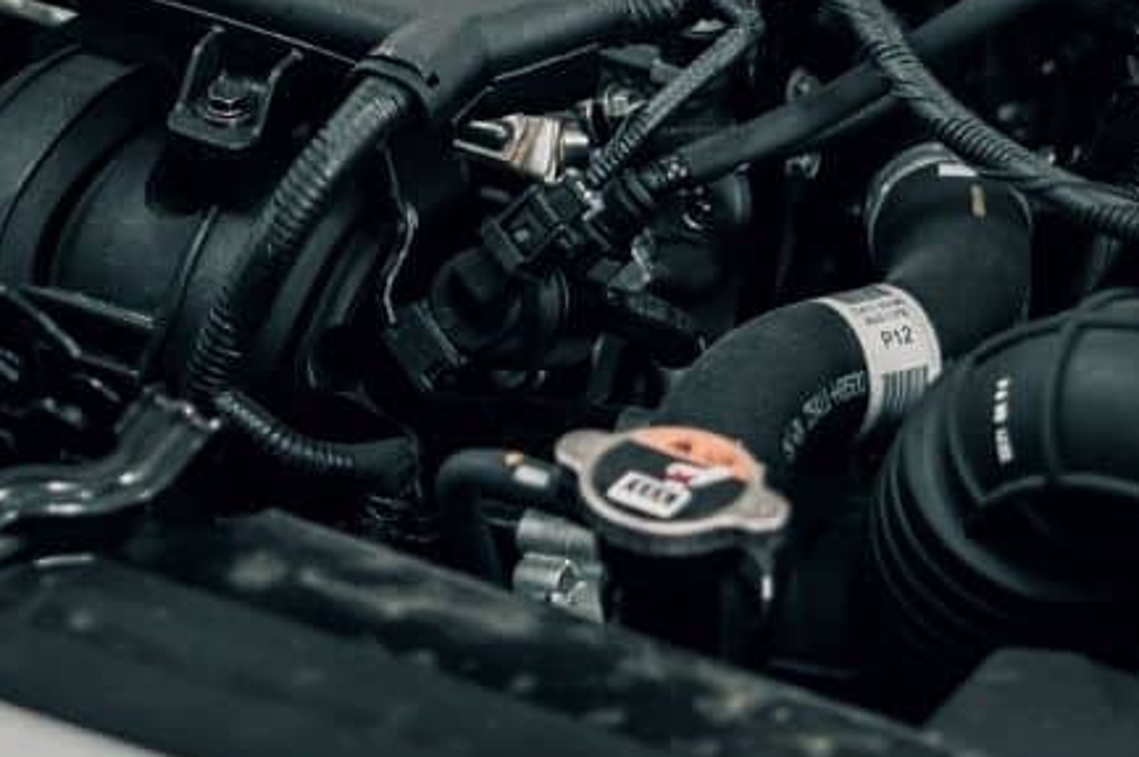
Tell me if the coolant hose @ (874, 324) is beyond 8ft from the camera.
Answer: no
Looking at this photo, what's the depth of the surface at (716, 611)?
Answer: 4ft
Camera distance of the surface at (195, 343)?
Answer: 5ft
